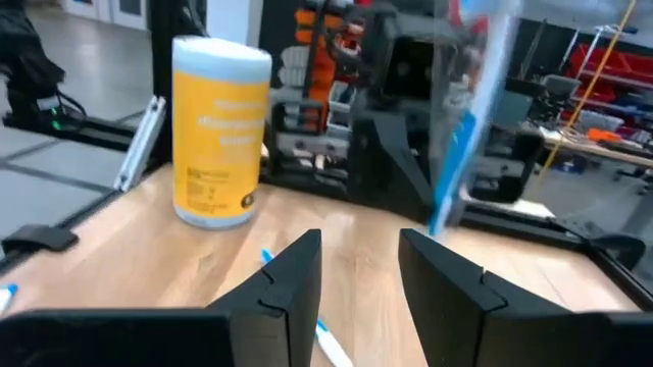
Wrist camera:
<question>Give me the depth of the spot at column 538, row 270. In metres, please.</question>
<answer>0.477 m</answer>
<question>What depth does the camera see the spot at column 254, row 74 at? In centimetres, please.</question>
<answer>35.2 cm</answer>
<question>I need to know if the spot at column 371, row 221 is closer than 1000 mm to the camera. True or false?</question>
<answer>True</answer>
